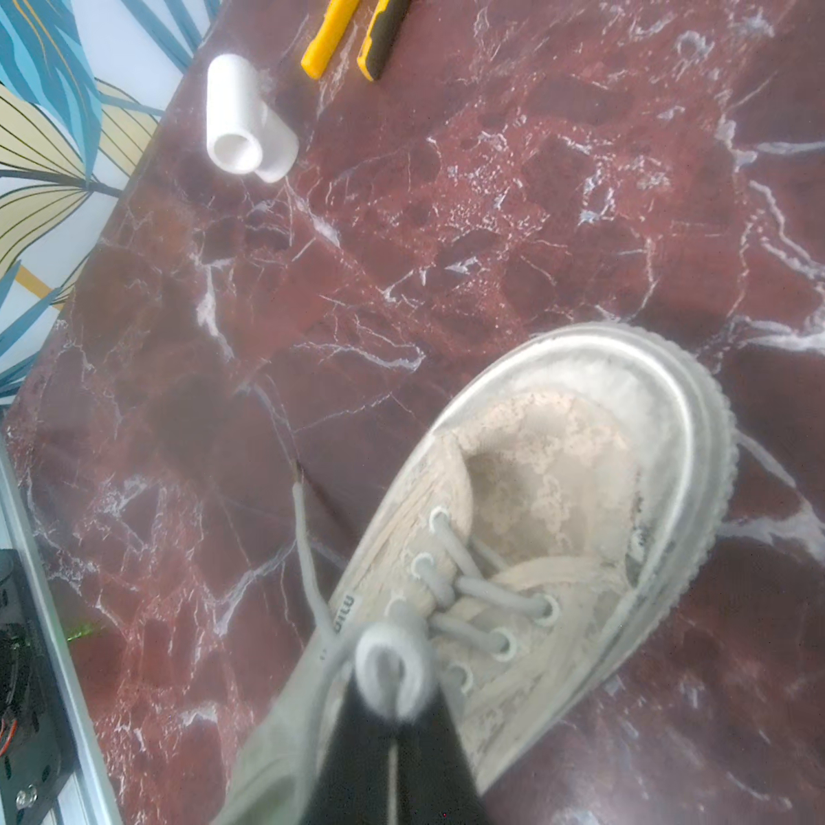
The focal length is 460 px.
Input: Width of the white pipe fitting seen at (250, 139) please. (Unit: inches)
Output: Something like 1.9 in.
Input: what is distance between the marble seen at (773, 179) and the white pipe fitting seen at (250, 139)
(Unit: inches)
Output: Around 10.6 in.
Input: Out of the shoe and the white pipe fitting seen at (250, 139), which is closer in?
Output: Closer: the shoe
